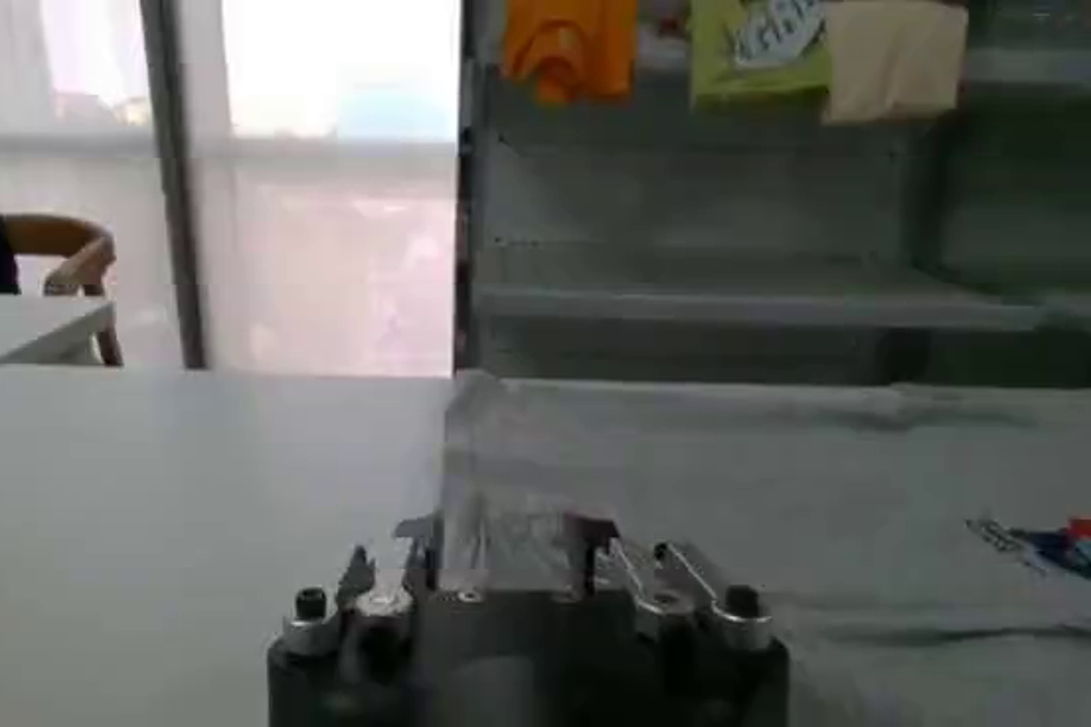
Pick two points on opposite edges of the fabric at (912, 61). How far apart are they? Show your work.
Physical size ~ 18.3 cm
Endpoints: (833, 61), (961, 61)
Apparent size = 961 - 833 = 128 px
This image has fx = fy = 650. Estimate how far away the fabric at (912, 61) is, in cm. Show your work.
Depth = focal length * physical size / apparent size = 650 * 18.3 / 128 = 92.9 cm
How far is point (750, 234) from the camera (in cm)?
134.6
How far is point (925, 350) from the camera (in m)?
1.310
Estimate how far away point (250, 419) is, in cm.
40.2
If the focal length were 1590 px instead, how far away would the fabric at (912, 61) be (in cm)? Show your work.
Depth = focal length * physical size / apparent size = 1590 * 18.3 / 128 = 227.3 cm
